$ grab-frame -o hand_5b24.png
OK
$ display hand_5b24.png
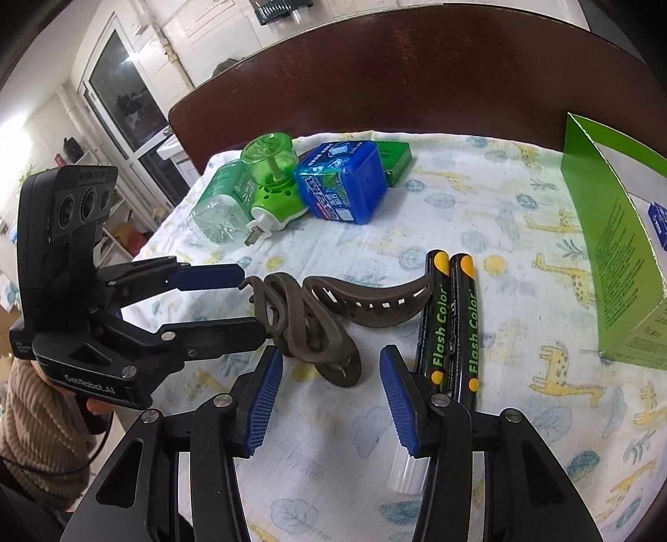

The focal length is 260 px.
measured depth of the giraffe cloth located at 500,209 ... 17 centimetres
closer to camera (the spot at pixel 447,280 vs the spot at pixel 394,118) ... The spot at pixel 447,280
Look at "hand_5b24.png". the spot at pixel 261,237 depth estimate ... 23 centimetres
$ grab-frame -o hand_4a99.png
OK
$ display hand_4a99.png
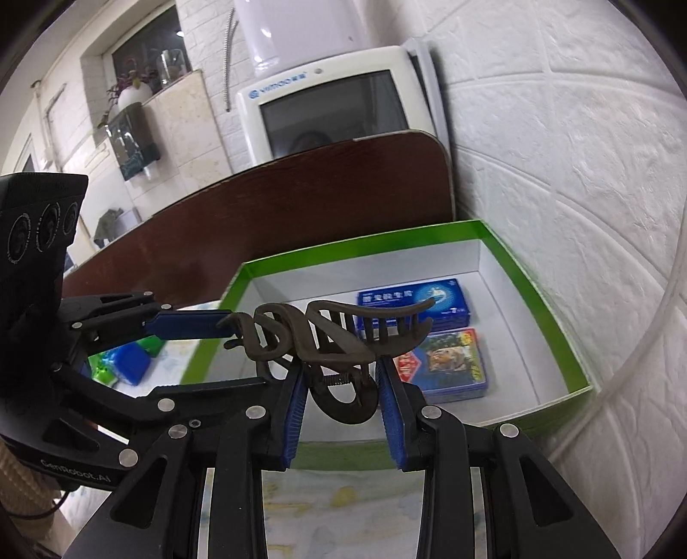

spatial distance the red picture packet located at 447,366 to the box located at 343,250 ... 16 centimetres
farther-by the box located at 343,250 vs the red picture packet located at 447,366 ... 10 centimetres
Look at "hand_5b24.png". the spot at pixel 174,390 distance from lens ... 16 centimetres
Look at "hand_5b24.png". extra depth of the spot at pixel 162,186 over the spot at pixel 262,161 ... 150 centimetres
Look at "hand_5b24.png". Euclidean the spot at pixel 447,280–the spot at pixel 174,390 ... 21 centimetres
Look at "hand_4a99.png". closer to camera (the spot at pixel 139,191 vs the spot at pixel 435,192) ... The spot at pixel 435,192
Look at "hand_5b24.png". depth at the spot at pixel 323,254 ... 20 centimetres
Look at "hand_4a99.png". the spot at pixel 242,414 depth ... 7 centimetres
